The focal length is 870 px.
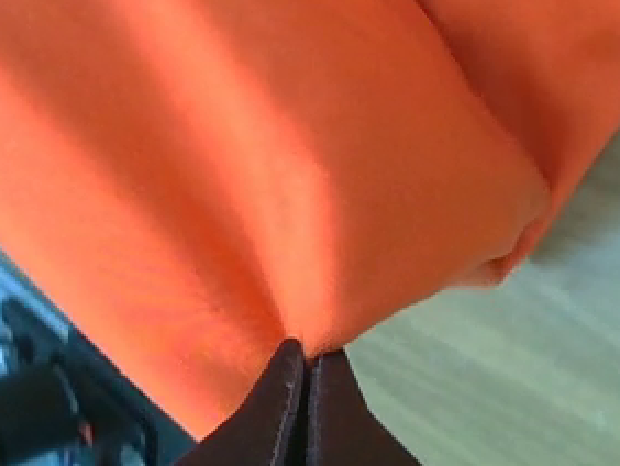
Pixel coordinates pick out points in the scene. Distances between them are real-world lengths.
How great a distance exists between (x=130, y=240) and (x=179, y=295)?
1.4 centimetres

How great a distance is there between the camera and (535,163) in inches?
10.21

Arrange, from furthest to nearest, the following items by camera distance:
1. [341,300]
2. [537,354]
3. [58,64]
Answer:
[537,354] → [58,64] → [341,300]

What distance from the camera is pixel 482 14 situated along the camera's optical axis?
0.858 feet

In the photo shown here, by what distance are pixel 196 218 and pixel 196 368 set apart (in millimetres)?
28

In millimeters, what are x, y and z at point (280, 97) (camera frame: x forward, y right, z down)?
(167, -6, -26)

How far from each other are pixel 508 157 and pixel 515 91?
0.047 meters

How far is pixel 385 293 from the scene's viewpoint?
0.154 metres

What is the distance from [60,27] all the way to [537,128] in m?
0.144

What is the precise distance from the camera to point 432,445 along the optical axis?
347mm

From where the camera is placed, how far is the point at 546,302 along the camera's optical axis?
28.7 cm

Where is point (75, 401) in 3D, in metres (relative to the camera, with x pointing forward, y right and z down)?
(0.583, -0.156, 0.112)

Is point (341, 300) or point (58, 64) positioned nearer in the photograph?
point (341, 300)

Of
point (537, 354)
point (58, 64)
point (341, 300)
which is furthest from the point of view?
point (537, 354)

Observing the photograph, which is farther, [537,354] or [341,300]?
[537,354]

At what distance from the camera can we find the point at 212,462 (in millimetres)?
91

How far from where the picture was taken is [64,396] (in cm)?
57.8

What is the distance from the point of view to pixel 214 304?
155mm

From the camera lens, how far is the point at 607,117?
0.800ft

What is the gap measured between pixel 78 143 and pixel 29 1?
3.4 centimetres

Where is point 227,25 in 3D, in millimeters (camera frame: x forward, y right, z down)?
(174, -16, -42)
